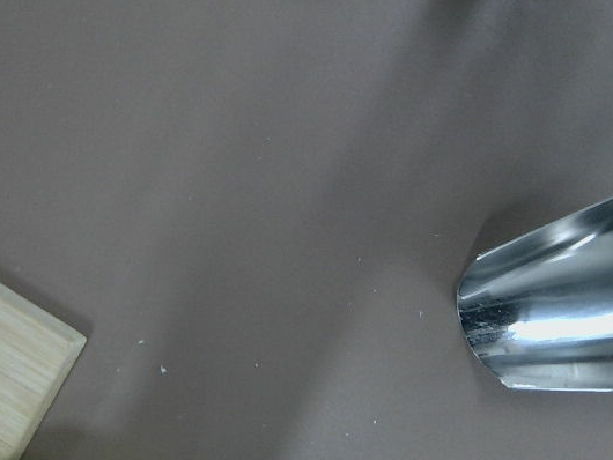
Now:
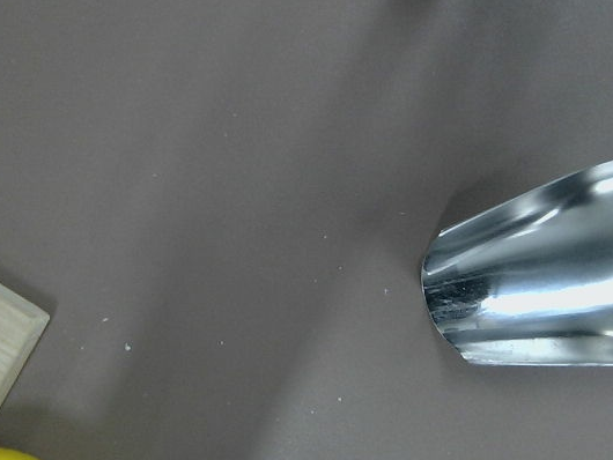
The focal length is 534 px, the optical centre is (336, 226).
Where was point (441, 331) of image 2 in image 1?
[477, 354]
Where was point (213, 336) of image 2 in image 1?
[247, 358]
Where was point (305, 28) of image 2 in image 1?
[339, 50]
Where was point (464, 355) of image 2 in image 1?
[502, 379]
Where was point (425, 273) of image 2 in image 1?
[459, 297]
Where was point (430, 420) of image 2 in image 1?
[466, 443]
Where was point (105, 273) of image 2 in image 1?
[141, 295]
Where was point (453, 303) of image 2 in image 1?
[489, 326]
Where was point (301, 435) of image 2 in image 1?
[335, 457]
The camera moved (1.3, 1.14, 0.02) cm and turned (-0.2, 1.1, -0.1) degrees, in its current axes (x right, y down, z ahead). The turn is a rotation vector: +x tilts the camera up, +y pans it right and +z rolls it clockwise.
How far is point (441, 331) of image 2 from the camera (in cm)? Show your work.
In image 1: (477, 354)
Lens distortion: small
With the camera's turn undone = (477, 354) rotated by (0.2, -1.1, 0.1) degrees = (466, 352)
Disparity in x = 466 - 441 = 25 px
Pixels from centre = 466 - 336 = 130 px
Depth = (focal length * move right - pixels from centre * move ahead) / disparity = (534 * 1.3 - 130 * 0.02) / 25 = (694.2 - 2.6) / 25 = 691.6 / 25 = 27.7 cm
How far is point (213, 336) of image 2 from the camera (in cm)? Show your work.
In image 1: (247, 358)
Lens distortion: small
With the camera's turn undone = (247, 358) rotated by (0.2, -1.1, 0.1) degrees = (236, 356)
Disparity in x = 236 - 213 = 23 px
Pixels from centre = 236 - 336 = -100 px
Depth = (focal length * move right - pixels from centre * move ahead) / disparity = (534 * 1.3 - (-100) * 0.02) / 23 = (694.2 - (-2)) / 23 = 696.2 / 23 = 30.3 cm
